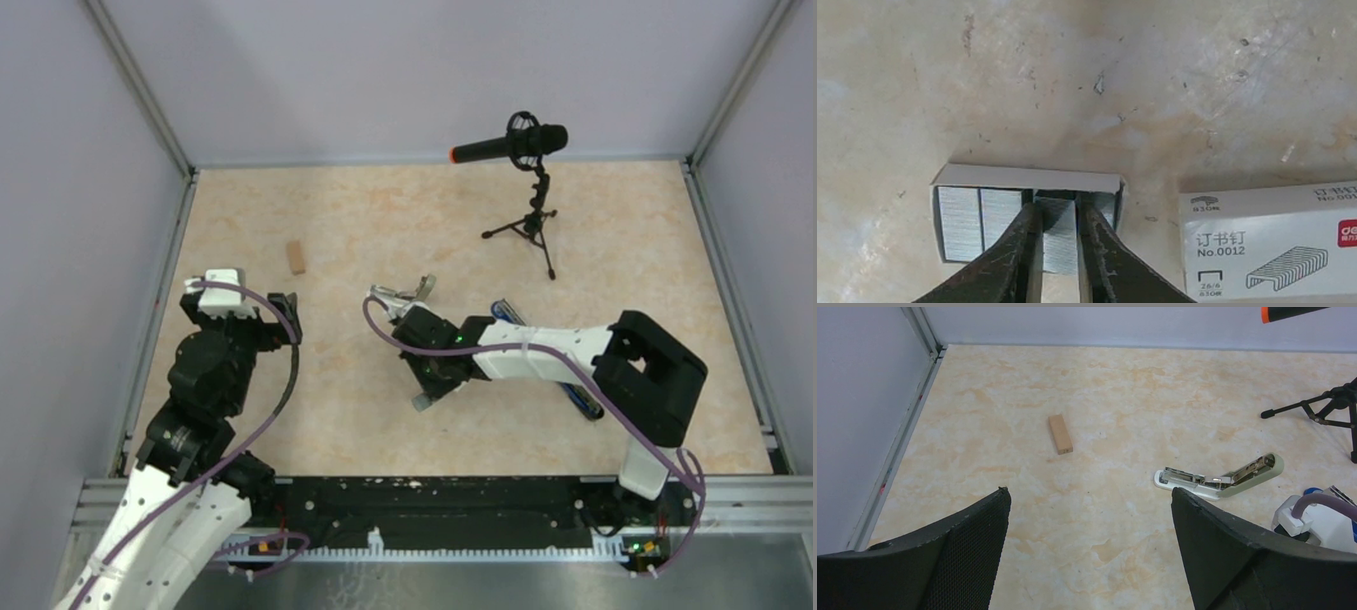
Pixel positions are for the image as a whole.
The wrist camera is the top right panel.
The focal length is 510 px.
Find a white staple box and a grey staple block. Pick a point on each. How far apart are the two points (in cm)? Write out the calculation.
White staple box: pixel (1281, 239), depth ≈ 14.0 cm
Grey staple block: pixel (960, 224), depth ≈ 15.3 cm
Offset across the image ≈ 9.2 cm
Depth offset = 15.3 − 14.0 = 1.3 cm
Distance = √(offset across the image² + depth offset²) = √(9.2² + 1.3²) = 9.3 cm
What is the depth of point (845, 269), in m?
0.18
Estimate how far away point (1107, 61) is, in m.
0.14
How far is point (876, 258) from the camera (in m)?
0.18
